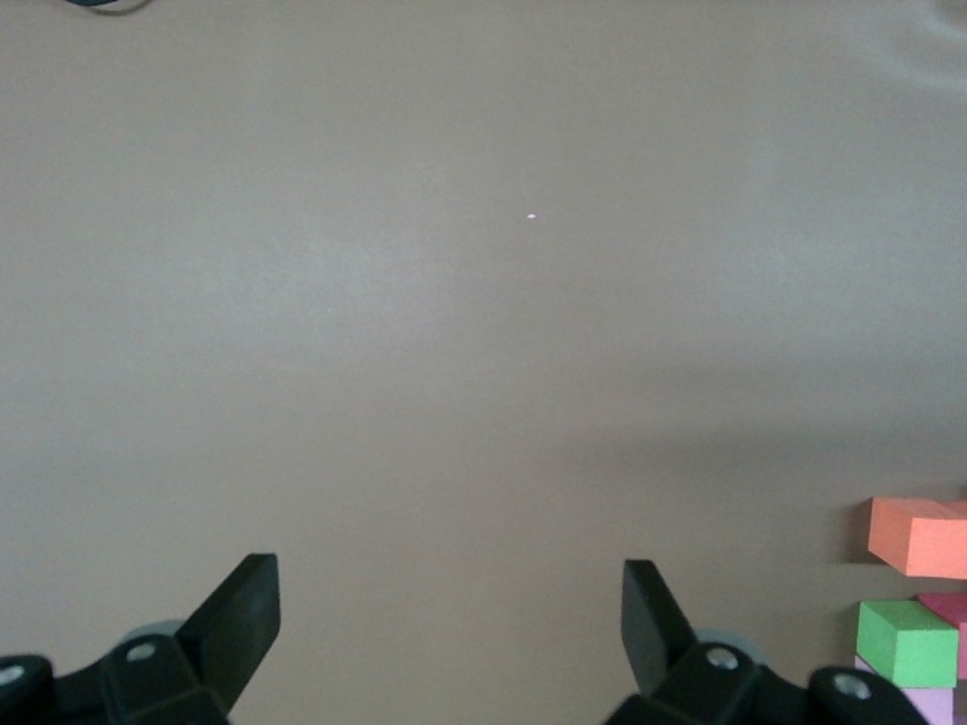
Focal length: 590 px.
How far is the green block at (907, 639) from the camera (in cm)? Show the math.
Physical size: about 8.6 cm
Opposite edges: (906, 686), (909, 600)
Apparent size = sqrt((909 - 906)^2 + (686 - 600)^2) = 86 px
Distance = focal length * physical size / apparent size = 590 * 8.6 / 86 = 59.0 cm
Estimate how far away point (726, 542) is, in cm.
63.1
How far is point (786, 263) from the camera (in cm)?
60.2
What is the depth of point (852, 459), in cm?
61.8
